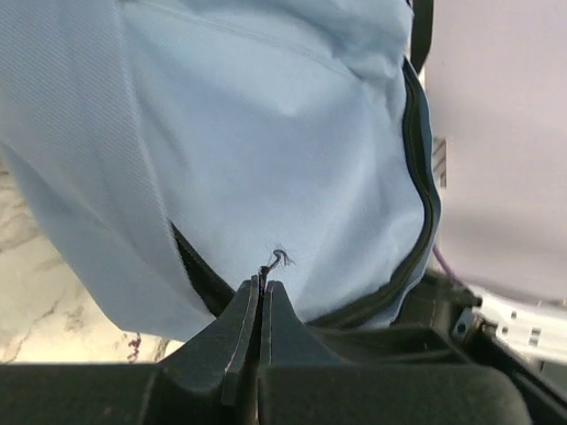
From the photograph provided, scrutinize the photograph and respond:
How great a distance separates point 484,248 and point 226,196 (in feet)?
2.333

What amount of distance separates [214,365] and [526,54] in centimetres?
62.5

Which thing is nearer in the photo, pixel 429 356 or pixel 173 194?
pixel 173 194

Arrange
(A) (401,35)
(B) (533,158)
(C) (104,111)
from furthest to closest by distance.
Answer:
(B) (533,158)
(A) (401,35)
(C) (104,111)

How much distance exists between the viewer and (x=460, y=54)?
0.605 metres

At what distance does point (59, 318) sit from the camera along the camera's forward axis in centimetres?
25.6

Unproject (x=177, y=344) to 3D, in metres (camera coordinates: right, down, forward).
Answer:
(-0.085, 0.105, 0.336)

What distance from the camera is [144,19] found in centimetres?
19.6

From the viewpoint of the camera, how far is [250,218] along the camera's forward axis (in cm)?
20.7

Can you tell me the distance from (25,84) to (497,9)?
592 mm

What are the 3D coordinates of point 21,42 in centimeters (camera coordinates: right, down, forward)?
(-6.7, -4.4, 11.1)

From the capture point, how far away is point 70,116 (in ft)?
0.389

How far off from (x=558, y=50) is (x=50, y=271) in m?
0.603

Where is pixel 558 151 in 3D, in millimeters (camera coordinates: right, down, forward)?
(389, -86, 607)

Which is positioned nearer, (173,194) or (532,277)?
(173,194)

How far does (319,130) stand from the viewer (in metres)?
0.260

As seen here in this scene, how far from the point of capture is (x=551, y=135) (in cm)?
59.9

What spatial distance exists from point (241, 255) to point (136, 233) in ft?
0.204

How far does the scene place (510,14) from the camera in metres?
0.544

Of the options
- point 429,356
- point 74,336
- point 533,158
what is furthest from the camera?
point 533,158

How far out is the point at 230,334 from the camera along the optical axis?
0.308 feet

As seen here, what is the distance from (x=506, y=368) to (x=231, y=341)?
0.164m

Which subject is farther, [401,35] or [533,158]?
[533,158]
